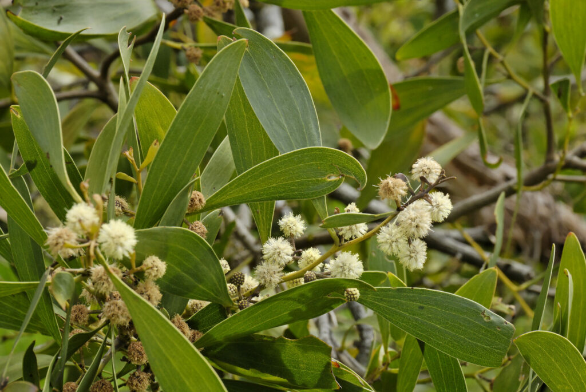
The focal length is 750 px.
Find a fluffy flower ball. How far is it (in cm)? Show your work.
Position in the image: (117, 239)
Opposite edges: (105, 223), (128, 255)
Apparent span = sqrt((128 - 105)^2 + (255 - 223)^2) = 39 px
Real span: about 1.0 cm
Distance = focal length * real span / apparent span = 750 * 1.0 / 39 = 19.2 cm
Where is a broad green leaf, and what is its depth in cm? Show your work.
Position in the image: (189, 135)
Opposite edges: (139, 228), (240, 40)
Apparent span = sqrt((240 - 139)^2 + (228 - 40)^2) = 213 px
Real span: about 6.0 cm
Distance = focal length * real span / apparent span = 750 * 6.0 / 213 = 21.1 cm
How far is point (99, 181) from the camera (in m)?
0.214
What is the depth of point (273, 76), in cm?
24.4
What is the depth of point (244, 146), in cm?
24.8
